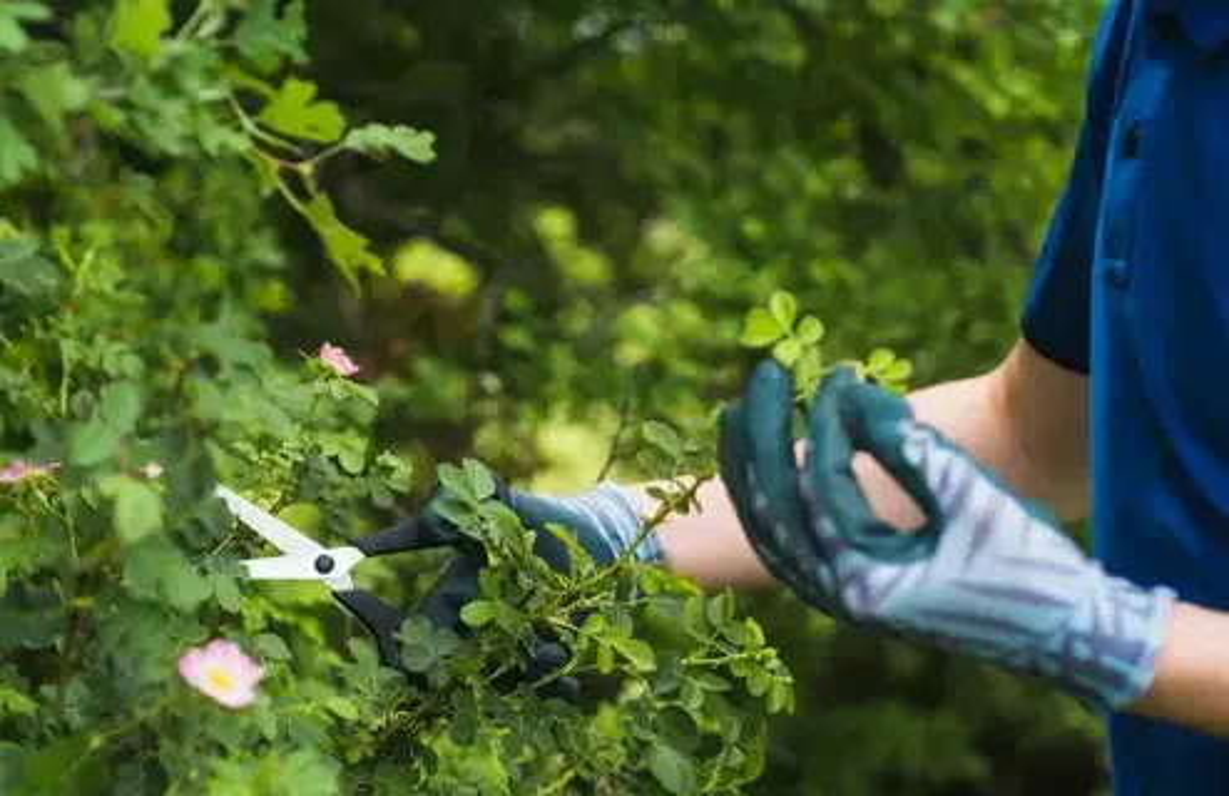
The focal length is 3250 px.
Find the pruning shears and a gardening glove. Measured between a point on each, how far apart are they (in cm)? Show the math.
Pruning shears: pixel (342, 565), depth ≈ 163.6 cm
Gardening glove: pixel (934, 568), depth ≈ 137.8 cm
Offset in the image plane ≈ 27.3 cm
Depth offset = 163.6 - 137.8 = 25.8 cm
Straight-line distance = sqrt(offset in the image plane^2 + depth offset^2) = sqrt(27.3^2 + 25.8^2) = 37.6 cm
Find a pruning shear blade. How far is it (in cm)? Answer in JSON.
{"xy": [309, 568], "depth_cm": 160.9}
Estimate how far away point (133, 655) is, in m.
1.40
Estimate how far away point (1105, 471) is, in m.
1.64
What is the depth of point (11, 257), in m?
1.56
